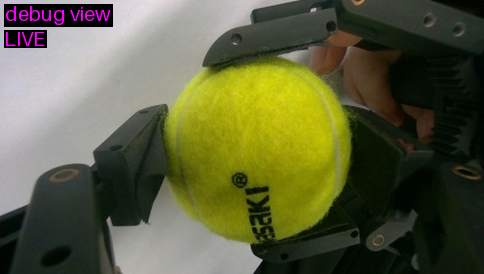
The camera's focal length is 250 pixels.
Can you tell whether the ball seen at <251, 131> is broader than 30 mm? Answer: Yes.
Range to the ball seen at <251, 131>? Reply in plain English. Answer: Somewhere near 61 mm.
